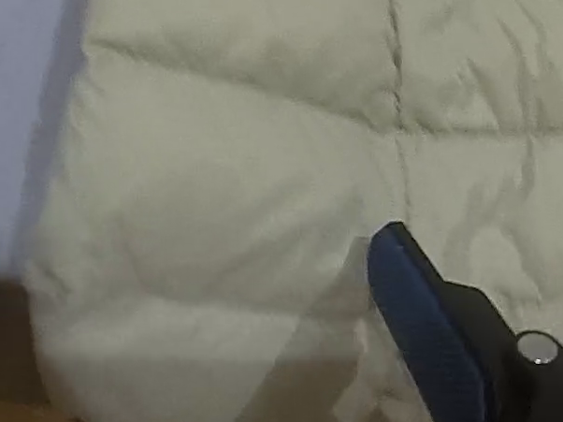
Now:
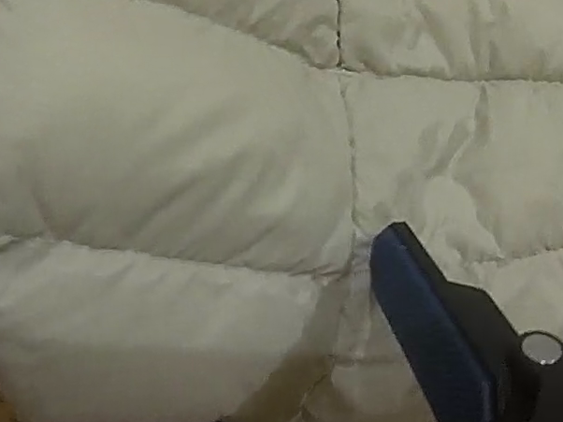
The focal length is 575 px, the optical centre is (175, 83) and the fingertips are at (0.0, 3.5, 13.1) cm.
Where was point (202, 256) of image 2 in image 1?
[272, 306]
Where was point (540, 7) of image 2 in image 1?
out of view
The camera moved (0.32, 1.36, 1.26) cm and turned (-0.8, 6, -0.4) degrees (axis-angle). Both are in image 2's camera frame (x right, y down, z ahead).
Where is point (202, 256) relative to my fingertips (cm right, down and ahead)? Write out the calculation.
In image 1: (272, 306)
Lens distortion: too large to triangulate
Depth by eye ≈ 10.0 cm
Right of the camera = (x − centre x) × depth ÷ focal length = (202 − 175) × 10.0 ÷ 575 = 0.5 cm
Down from the camera = (y − centre y) × depth ÷ focal length = (256 − 83) × 10.0 ÷ 575 = 3.0 cm
From the fingertips = (right, down, depth) − fingertips = (0.5, 3.0, 10.0) − (0.0, 3.5, 13.1) = (0.5, -0.5, -3.1) cm
Between the fingers? maybe
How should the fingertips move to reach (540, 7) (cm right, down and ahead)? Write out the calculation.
In image 1: out of view, so can't triangulate
Depth by eye ≈ 14.4 cm
Right of the camera ≈ 10.8 cm
Down from the camera ≈ -2.3 cm
From the fingertips = (right, down, depth) − fingertips = (10.8, -2.3, 14.4) − (0.0, 3.5, 13.1) = (10.8, -5.8, 1.3) cm
Between the fingers? no
